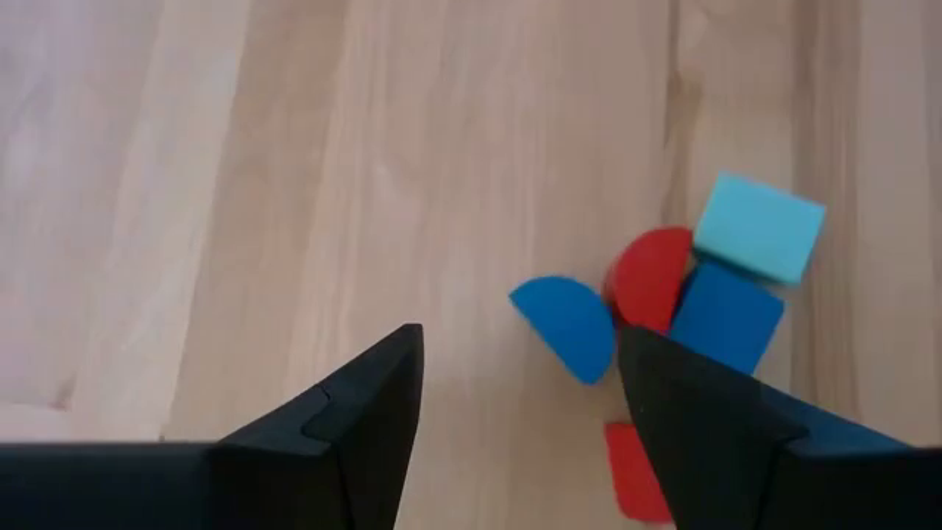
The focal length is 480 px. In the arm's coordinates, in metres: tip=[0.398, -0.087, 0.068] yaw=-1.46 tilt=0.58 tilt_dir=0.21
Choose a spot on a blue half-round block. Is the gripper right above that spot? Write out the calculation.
Blue half-round block: at (561, 306)
Spot straight below the gripper: (516, 364)
Gap right in the image ≈ 0.014 m
Gap up in the image ≈ 0.017 m
Image right, in the arm's axes = (cos(yaw), sin(yaw)) = (cos(-1.46), sin(-1.46)) = (0.111, -0.994)
Image up, in the arm's axes = (-sin(yaw), cos(yaw)) = (0.994, 0.111)
Move = gap right × image right + gap up × image up = 0.014 × (0.111, -0.994) + 0.017 × (0.994, 0.111) = (0.018, -0.012) m
Target = tip + move = (0.398, -0.087) + (0.018, -0.012) = (0.416, -0.099) m
Distance to move = √(0.018² + (-0.012)²) = 0.022 m
Lined up (within 0.02 m)? 0.022 ≥ 0.02, so no
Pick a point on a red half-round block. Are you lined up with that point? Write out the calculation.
Red half-round block: at (645, 273)
Spot straight below the gripper: (516, 364)
Gap right in the image ≈ 0.040 m
Gap up in the image ≈ 0.027 m
Image right, in the arm's axes = (cos(yaw), sin(yaw)) = (cos(-1.46), sin(-1.46)) = (0.111, -0.994)
Image up, in the arm's axes = (-sin(yaw), cos(yaw)) = (0.994, 0.111)
Move = gap right × image right + gap up × image up = 0.040 × (0.111, -0.994) + 0.027 × (0.994, 0.111) = (0.031, -0.037) m
Target = tip + move = (0.398, -0.087) + (0.031, -0.037) = (0.429, -0.124) m
Distance to move = √(0.031² + (-0.037)²) = 0.048 m
Lined up (within 0.02 m)? 0.048 ≥ 0.02, so no
